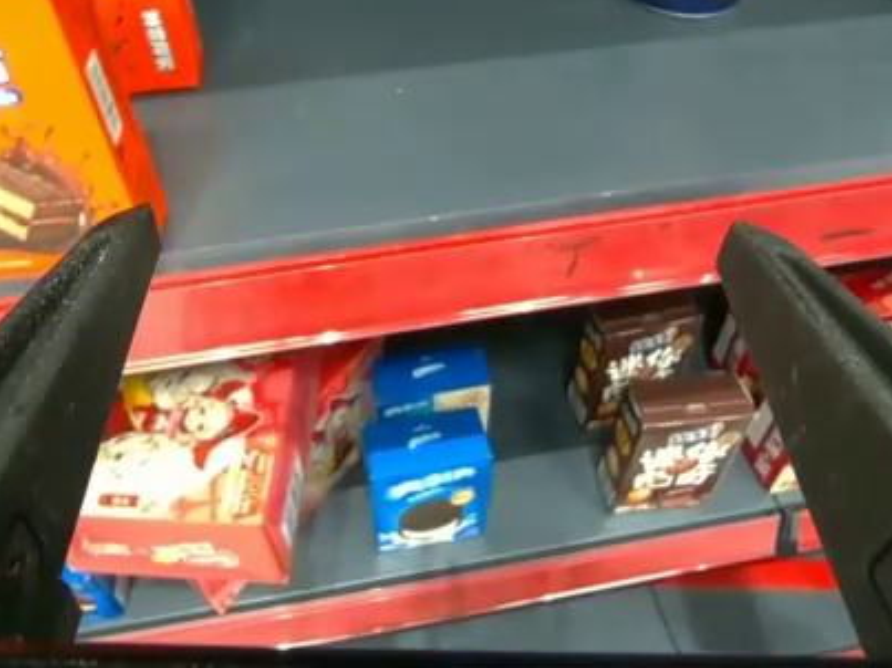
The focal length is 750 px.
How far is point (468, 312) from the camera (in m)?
0.329
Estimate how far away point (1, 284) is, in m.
0.302
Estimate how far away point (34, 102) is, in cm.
24.6
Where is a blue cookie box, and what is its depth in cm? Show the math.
Location: (428, 450)
Endpoints: (371, 487), (490, 470)
Span in pixels = sqrt((490 - 371)**2 + (487 - 470)**2) = 120 px
Actual span ~ 9.1 cm
Depth = focal length * actual span / span in pixels = 750 * 9.1 / 120 = 56.9 cm
